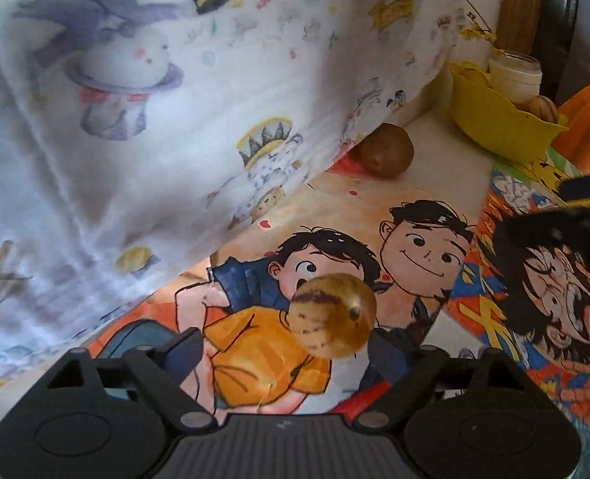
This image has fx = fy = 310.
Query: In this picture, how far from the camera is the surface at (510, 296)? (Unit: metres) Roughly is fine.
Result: Approximately 0.20 m.
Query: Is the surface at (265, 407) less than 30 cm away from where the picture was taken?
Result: Yep.
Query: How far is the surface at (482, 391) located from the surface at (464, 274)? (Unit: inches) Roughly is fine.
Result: Approximately 7 in.
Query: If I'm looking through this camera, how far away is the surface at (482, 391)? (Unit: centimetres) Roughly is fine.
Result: Approximately 6 cm.
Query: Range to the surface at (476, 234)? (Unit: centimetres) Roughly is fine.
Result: Approximately 25 cm.
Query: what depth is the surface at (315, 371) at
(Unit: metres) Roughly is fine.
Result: Approximately 0.16 m.
